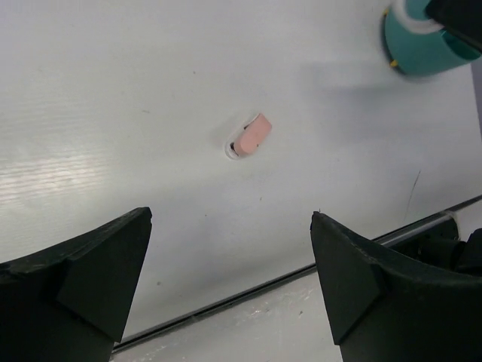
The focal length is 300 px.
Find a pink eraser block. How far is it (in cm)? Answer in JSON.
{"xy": [257, 131], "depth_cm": 35.2}
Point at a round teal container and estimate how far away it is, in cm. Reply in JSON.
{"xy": [420, 54], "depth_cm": 44.5}
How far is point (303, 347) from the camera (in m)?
0.41
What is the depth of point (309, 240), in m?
0.42
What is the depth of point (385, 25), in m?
0.47
